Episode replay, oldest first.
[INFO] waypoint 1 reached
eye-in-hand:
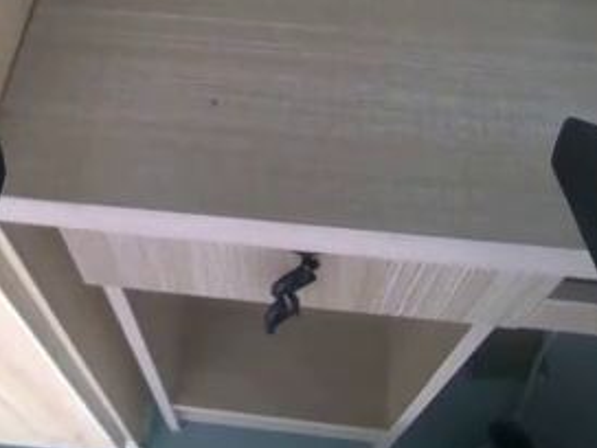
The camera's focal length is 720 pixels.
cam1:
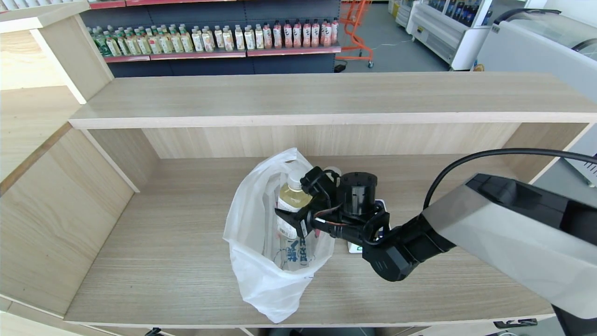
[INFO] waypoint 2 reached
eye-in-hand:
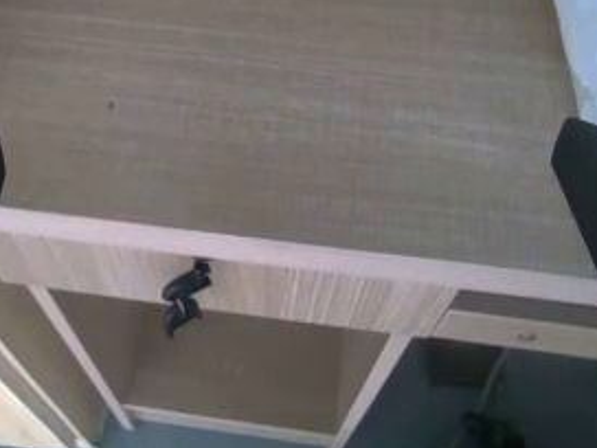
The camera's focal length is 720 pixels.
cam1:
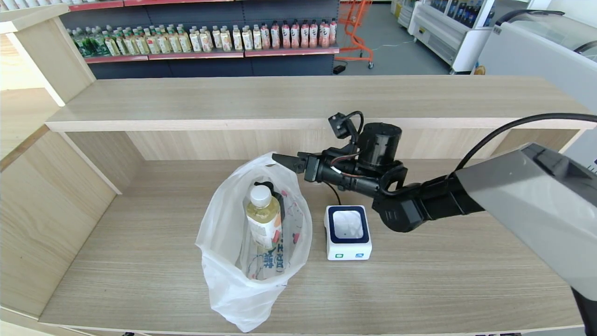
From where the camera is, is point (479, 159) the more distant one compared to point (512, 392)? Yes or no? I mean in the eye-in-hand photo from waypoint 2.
no

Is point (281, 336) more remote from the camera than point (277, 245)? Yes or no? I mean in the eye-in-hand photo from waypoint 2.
yes

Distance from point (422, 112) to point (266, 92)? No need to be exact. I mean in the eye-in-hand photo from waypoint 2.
approximately 87 mm

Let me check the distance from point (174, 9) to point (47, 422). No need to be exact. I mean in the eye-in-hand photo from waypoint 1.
approximately 540 mm

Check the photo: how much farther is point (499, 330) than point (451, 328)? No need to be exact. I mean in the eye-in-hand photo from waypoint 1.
approximately 475 mm

